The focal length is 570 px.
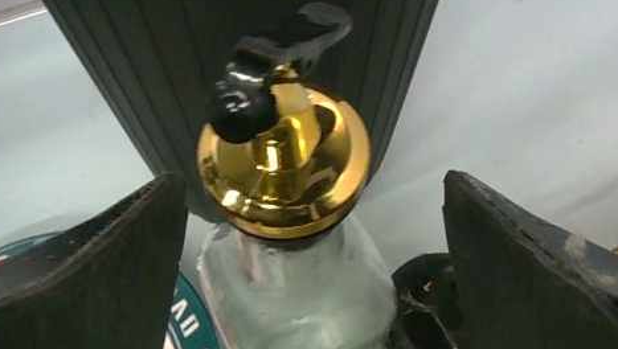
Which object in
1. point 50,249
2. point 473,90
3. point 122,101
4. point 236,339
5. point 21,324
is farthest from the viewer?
point 473,90

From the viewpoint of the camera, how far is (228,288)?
0.167 meters

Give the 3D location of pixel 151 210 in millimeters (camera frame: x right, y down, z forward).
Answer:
(-33, 7, 121)

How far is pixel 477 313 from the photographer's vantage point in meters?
0.124

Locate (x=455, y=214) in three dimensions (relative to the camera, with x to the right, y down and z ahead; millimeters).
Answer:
(36, 10, 141)

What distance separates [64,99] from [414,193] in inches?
10.97

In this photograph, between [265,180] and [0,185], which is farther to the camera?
[0,185]

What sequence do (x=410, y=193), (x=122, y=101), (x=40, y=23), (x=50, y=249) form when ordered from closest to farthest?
(x=50, y=249) → (x=122, y=101) → (x=410, y=193) → (x=40, y=23)

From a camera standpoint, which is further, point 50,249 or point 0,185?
point 0,185

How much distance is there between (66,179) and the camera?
0.408m

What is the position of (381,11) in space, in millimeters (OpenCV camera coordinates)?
(28, -63, 216)

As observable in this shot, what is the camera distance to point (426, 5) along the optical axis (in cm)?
24.5

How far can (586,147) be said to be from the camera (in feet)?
1.372

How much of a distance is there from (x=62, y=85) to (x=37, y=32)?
0.225ft

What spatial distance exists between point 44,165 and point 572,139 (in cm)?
38.9

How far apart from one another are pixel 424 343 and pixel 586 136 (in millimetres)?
261

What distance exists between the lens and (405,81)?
12.36 inches

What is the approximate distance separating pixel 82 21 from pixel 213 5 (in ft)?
0.209

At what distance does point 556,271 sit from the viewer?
0.084 meters

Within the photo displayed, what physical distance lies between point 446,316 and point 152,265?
0.158 meters

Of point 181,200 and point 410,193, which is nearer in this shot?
point 181,200

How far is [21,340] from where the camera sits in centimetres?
7.0

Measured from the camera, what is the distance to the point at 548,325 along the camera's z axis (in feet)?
0.281
